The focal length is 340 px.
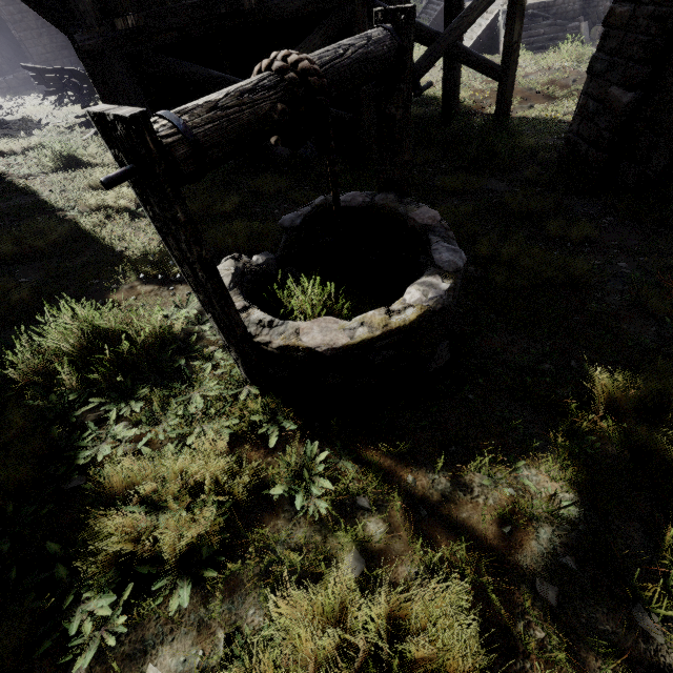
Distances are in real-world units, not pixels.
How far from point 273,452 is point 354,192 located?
7.84 ft

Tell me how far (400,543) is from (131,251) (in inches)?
179

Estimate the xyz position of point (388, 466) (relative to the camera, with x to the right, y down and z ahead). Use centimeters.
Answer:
(32, 80, 206)

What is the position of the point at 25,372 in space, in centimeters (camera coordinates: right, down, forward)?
(-232, 27, 251)

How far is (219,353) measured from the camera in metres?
2.76

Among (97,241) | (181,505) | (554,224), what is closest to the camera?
(181,505)

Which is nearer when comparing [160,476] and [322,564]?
[322,564]

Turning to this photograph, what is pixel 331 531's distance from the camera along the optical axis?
176 cm

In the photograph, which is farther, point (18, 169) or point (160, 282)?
point (18, 169)

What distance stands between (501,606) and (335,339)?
4.78 feet

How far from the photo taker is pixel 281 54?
165cm

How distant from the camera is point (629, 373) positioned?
248 cm

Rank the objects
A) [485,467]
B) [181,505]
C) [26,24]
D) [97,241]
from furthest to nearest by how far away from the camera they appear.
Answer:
[26,24] > [97,241] > [485,467] > [181,505]

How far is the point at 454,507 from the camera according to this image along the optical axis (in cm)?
186

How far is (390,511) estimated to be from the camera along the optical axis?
1.84 metres

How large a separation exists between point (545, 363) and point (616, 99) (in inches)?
241

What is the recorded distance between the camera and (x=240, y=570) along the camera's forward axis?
1.61 meters

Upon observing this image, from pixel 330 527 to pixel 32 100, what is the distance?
80.8 feet

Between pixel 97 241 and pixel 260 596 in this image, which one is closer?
pixel 260 596

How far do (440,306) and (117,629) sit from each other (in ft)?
7.36

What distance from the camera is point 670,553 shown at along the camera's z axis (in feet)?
5.23

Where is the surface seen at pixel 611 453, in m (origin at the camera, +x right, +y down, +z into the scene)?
(1.74, 0.74, 2.13)

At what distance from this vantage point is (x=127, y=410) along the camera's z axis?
2.32 m
